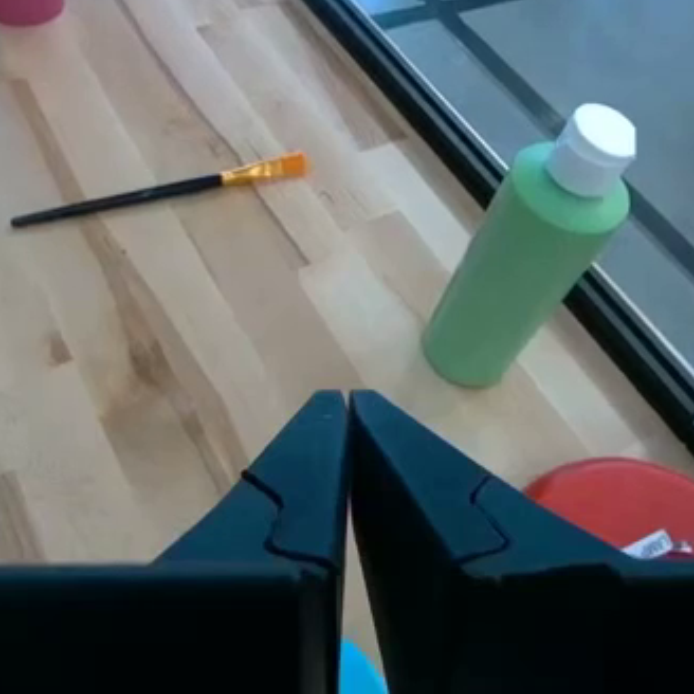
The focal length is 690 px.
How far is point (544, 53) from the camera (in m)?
2.00
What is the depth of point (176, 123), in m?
0.46
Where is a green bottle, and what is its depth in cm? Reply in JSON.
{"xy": [559, 204], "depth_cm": 26.7}
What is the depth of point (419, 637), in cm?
7.3
